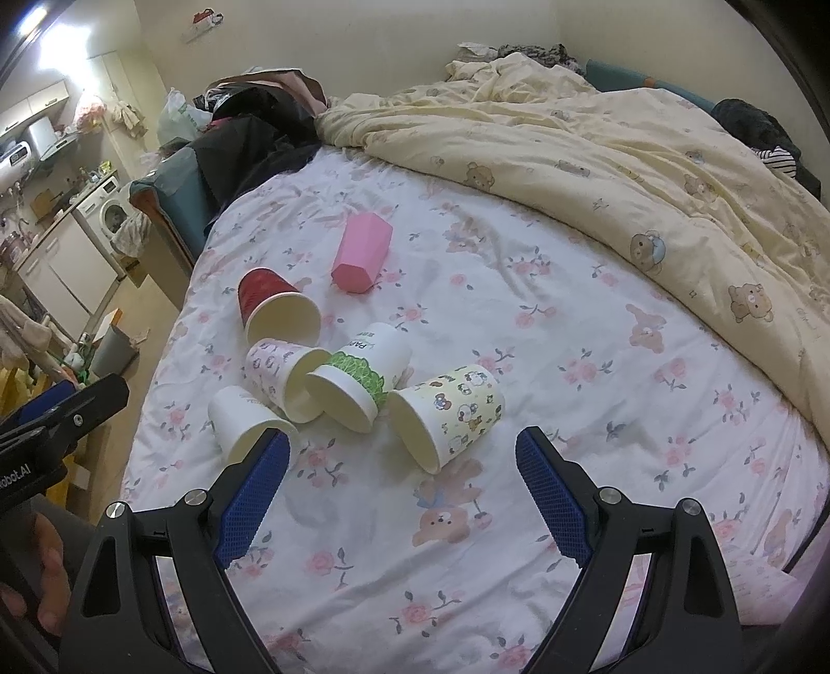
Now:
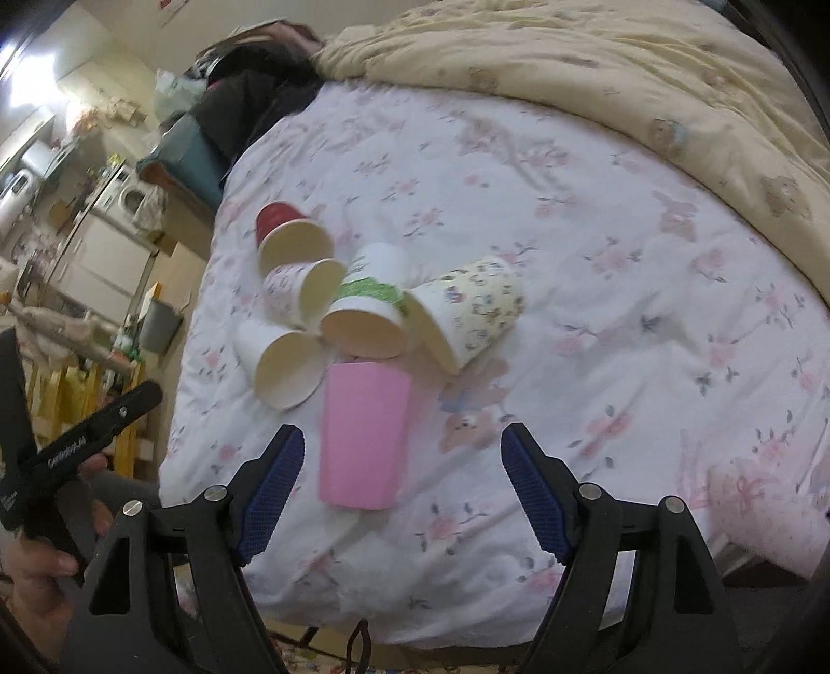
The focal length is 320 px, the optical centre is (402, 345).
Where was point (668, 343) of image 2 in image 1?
[631, 446]
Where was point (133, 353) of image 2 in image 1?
[82, 374]
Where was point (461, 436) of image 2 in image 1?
[436, 531]
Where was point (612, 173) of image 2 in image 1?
[591, 286]
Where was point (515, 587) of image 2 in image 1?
[487, 663]
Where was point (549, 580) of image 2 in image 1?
[519, 656]
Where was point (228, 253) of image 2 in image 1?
[204, 306]
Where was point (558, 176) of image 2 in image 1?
[540, 285]
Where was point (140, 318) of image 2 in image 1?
[96, 339]
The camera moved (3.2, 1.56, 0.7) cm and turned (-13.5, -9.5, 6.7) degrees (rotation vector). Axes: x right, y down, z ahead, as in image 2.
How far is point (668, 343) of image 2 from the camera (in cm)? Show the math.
Same point in image 1: (631, 446)
Lens distortion: too large to triangulate
Estimated depth ≈ 17.8 cm
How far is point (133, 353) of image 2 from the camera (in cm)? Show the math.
Same point in image 1: (82, 374)
Lens distortion: too large to triangulate
Estimated depth ≈ 143.9 cm
